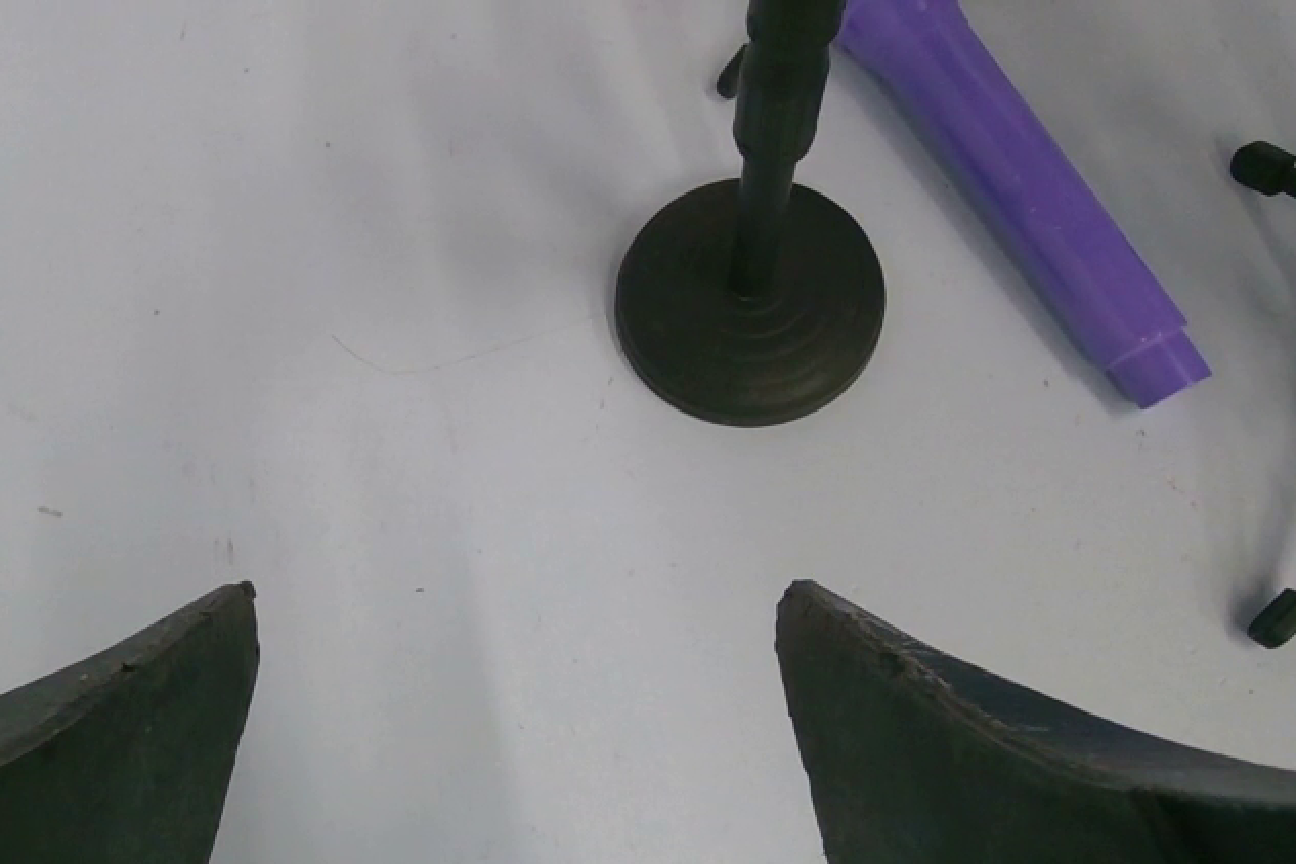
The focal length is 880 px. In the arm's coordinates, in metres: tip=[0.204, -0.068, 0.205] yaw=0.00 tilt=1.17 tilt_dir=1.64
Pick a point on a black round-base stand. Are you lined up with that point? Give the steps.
Black round-base stand: at (746, 359)
Spot straight below the gripper: (610, 691)
Gap right in the picture ≈ 0.060 m
Gap up in the picture ≈ 0.126 m
Picture right, in the arm's axes = (cos(yaw), sin(yaw)) = (cos(0.00), sin(0.00)) = (1.000, 0.000)
Picture up, in the arm's axes = (-sin(yaw), cos(yaw)) = (0.000, 1.000)
Move = gap right × picture right + gap up × picture up = 0.060 × (1.000, 0.000) + 0.126 × (0.000, 1.000) = (0.060, 0.126) m
Target = tip + move = (0.204, -0.068) + (0.060, 0.126) = (0.264, 0.058) m
Length of the move = √(0.060² + 0.126²) = 0.140 m
Lined up (within 0.02 m)? 0.140 ≥ 0.02, so no
